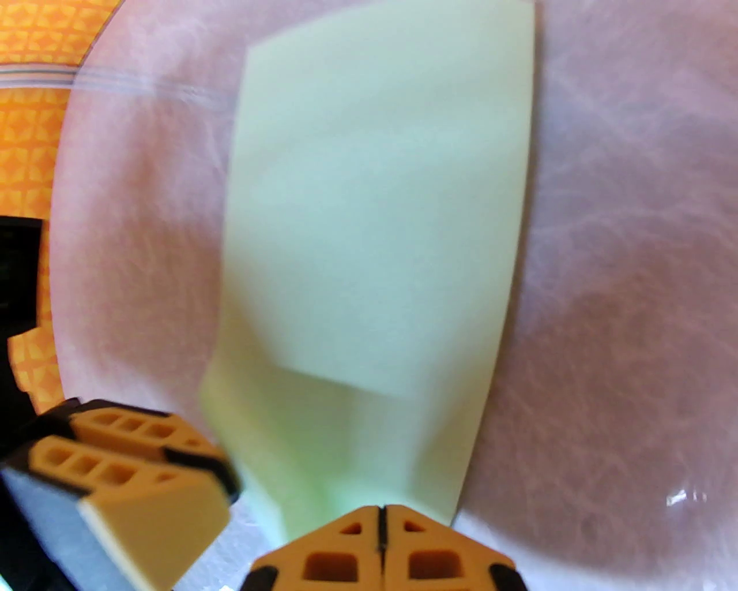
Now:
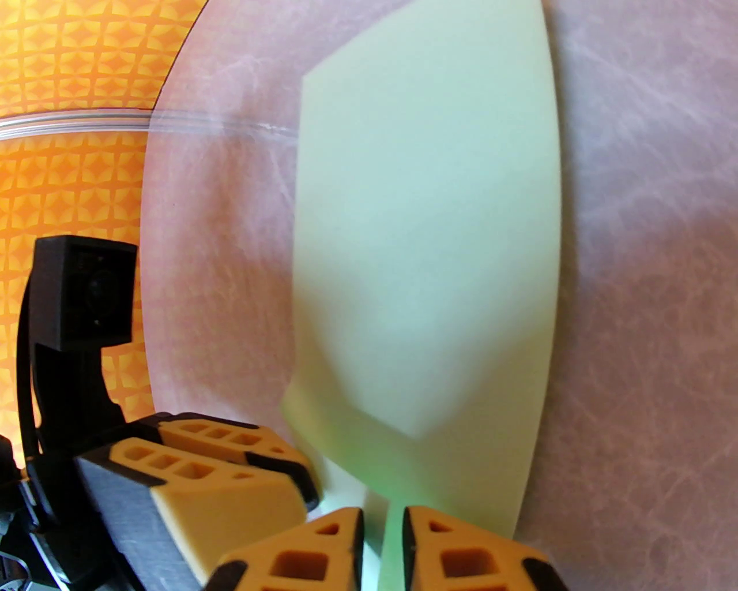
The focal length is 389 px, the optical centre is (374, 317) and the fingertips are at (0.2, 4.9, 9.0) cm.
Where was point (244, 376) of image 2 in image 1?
[160, 350]
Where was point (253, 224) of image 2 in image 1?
[179, 196]
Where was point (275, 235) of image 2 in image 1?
[204, 210]
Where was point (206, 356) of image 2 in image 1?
[117, 327]
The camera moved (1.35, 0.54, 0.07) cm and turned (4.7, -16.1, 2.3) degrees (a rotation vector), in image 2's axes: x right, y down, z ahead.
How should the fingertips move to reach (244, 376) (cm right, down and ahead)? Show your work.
Match in image 1: (160, 350)
Lens distortion: too large to triangulate
Estimated depth ≈ 19.6 cm
Right of the camera ≈ -6.9 cm
Down from the camera ≈ 3.1 cm
From the fingertips = (right, down, depth) - fingertips = (-6.9, 3.1, 19.6) - (0.2, 4.9, 9.0) = (-7.1, -1.8, 10.6) cm
Would the fingertips close on that exact spot? no
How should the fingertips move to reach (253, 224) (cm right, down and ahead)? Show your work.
Match in image 1: (179, 196)
Lens distortion: too large to triangulate
Estimated depth ≈ 17.3 cm
Right of the camera ≈ -5.7 cm
Down from the camera ≈ -4.4 cm
From the fingertips = (right, down, depth) - fingertips = (-5.7, -4.4, 17.3) - (0.2, 4.9, 9.0) = (-5.9, -9.3, 8.3) cm
Would the fingertips close on that exact spot? no
